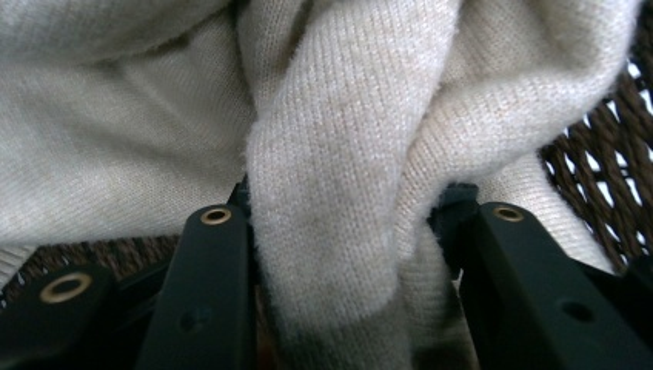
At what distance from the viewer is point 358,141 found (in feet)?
0.221

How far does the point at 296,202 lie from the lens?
71 mm

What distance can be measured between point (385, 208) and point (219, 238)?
3.5 cm

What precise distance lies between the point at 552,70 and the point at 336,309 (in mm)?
70

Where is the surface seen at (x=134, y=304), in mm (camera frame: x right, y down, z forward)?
(-39, 24, 67)

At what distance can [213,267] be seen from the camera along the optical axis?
0.061m

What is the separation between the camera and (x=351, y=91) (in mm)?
68

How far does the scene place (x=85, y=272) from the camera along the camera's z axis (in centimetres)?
6.0

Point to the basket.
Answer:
(609,176)

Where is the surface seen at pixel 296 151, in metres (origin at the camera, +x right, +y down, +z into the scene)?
(-0.006, -0.007, 0.071)

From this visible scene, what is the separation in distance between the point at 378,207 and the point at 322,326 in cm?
2.7

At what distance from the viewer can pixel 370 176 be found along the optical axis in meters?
0.067

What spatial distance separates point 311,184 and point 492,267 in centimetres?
4.0

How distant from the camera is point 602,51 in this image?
6.8cm

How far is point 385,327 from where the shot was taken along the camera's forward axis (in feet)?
0.224
